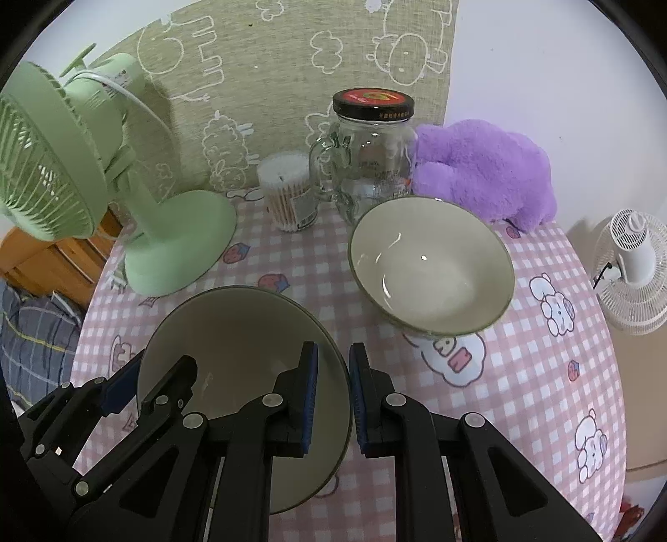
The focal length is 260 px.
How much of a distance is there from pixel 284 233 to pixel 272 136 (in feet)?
0.433

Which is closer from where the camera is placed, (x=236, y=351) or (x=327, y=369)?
(x=327, y=369)

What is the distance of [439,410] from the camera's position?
17.4 cm

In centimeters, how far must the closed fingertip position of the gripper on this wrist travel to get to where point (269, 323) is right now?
4.3

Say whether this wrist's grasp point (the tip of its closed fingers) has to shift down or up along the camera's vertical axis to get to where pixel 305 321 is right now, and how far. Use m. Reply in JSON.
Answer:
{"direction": "up", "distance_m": 0.019}

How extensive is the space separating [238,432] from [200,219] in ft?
0.923

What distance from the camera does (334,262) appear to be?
10.11 inches

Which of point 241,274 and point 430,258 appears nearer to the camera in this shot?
point 430,258

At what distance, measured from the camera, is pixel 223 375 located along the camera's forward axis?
15.2cm

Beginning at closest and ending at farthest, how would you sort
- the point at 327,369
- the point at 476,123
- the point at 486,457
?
the point at 486,457 → the point at 327,369 → the point at 476,123

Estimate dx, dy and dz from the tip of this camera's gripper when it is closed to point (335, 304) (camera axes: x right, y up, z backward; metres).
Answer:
(0.003, 0.020, -0.101)

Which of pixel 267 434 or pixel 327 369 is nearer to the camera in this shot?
pixel 267 434

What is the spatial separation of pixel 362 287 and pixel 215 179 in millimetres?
298

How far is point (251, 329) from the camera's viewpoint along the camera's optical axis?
150 millimetres

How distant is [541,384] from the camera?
0.170 meters

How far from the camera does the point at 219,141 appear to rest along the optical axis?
0.276 metres

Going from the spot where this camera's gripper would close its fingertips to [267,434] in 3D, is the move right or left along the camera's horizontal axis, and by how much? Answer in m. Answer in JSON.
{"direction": "left", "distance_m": 0.020}

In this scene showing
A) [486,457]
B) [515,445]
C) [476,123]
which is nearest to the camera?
[486,457]

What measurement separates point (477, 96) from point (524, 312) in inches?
10.61

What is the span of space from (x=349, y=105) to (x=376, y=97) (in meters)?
0.031

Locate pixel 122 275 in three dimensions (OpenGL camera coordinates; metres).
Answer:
(-0.283, 0.014, -0.263)

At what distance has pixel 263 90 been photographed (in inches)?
8.91

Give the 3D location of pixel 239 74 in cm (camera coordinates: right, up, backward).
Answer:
(-10.5, 24.0, -20.4)

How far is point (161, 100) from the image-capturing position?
8.06 inches

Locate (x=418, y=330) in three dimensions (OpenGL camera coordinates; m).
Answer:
(0.050, -0.025, -0.141)

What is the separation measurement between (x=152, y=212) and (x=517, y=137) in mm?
457

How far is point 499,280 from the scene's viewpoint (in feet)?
0.535
